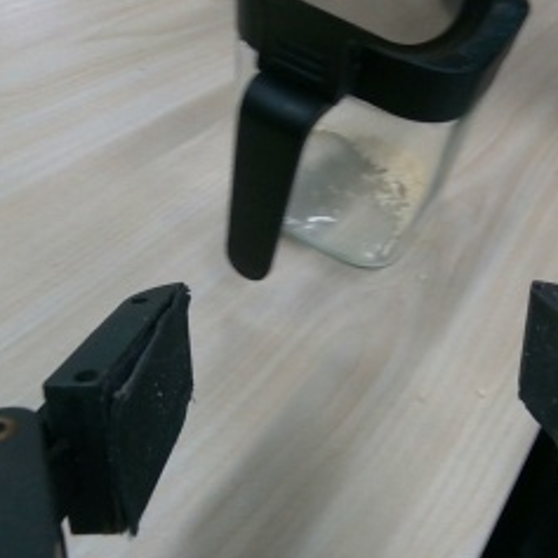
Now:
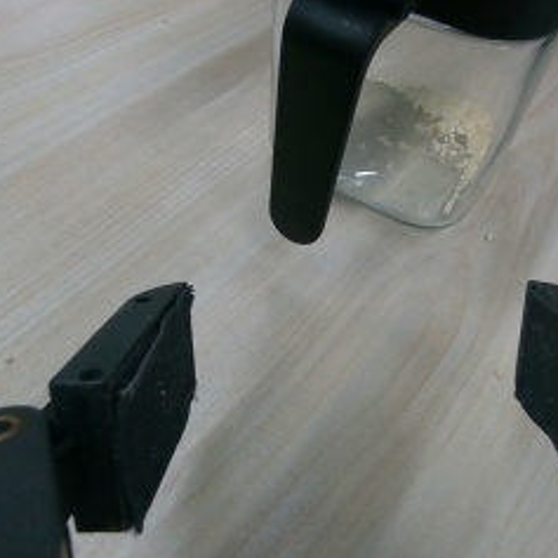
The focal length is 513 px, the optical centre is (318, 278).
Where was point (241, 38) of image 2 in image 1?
[210, 88]
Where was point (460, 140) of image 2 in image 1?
[400, 189]
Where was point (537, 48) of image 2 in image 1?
[452, 126]
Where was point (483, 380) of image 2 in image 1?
[407, 402]
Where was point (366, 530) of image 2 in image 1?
[297, 531]
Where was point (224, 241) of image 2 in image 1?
[186, 274]
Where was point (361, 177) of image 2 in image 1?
[313, 222]
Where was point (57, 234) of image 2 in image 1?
[33, 262]
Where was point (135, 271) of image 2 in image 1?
[103, 299]
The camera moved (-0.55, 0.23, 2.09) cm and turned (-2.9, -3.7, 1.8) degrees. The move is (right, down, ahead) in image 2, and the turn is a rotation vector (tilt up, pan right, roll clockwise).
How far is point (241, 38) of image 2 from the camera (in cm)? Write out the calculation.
Match in image 1: (210, 88)
Lens distortion: small
Corrected for the turn = (210, 88) rotated by (2.9, 3.7, -1.8) degrees = (236, 63)
Parallax in y = 63 - 38 = 25 px
Pixels from centre = 63 - 278 = -215 px
Depth = (focal length * move down - pixels from centre * move ahead) / parallax = (513 * 0.23 - (-215) * 2.09) / 25 = (117.99 - (-449.35)) / 25 = 567.34 / 25 = 22.7 cm
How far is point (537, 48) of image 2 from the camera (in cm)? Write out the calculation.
Match in image 1: (452, 126)
Lens distortion: small
Corrected for the turn = (452, 126) rotated by (2.9, 3.7, -1.8) degrees = (485, 89)
Parallax in x = 485 - 537 = -52 px
Pixels from centre = 485 - 318 = 167 px
Depth = (focal length * move right - pixels from centre * move ahead) / parallax = (513 * (-0.55) - 167 * 2.09) / (-52) = (-282.15 - 349.03) / (-52) = -631.18 / (-52) = 12.1 cm
